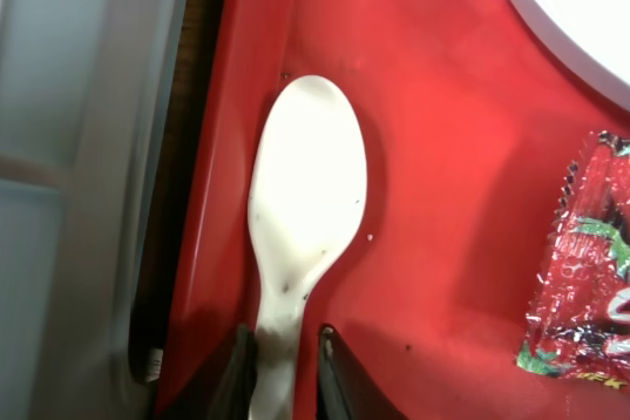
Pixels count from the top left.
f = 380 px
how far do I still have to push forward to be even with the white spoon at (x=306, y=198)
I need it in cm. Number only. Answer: 2.1
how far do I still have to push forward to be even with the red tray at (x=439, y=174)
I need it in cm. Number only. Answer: 2.5
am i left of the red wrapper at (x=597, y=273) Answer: Yes.
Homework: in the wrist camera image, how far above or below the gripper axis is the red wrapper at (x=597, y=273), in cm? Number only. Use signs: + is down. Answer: -2.4
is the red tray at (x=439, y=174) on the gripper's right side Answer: Yes.
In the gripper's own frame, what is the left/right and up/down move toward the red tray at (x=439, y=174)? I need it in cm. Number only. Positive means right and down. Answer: [4.2, -3.6]
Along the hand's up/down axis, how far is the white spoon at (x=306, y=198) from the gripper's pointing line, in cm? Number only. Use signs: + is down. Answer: -3.1
